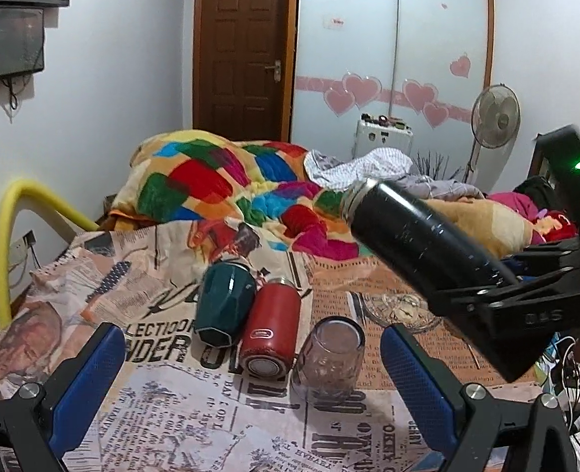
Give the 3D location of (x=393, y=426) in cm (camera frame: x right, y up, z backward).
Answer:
(11.8, -20.2, -27.1)

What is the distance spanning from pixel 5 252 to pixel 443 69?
273.6 centimetres

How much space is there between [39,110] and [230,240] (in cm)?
112.2

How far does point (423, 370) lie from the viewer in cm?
8.2

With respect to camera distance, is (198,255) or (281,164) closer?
(198,255)

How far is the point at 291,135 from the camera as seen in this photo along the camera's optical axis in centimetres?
216.1

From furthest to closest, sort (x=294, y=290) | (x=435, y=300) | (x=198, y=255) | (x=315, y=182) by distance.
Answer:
(x=315, y=182), (x=198, y=255), (x=294, y=290), (x=435, y=300)

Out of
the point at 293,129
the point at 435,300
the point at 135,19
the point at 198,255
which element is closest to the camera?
the point at 435,300

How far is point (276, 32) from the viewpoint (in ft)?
7.41

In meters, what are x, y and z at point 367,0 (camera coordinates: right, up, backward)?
(0.600, 1.624, -1.625)

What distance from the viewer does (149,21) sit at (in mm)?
1637

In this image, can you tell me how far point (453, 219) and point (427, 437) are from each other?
0.81 meters

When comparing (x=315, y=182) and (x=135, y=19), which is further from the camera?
(x=135, y=19)

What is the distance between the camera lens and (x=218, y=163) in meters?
0.86

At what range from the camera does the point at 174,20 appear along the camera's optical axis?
200.6cm

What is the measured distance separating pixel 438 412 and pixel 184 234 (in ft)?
2.10

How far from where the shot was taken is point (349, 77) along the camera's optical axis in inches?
75.89

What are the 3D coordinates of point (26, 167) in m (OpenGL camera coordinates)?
(-1.066, 0.289, -0.883)

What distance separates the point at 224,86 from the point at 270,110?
0.49 metres

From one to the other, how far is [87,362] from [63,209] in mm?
1414

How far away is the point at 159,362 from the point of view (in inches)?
12.72

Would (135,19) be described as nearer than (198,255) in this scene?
No

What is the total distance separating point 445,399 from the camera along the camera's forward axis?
6.9cm
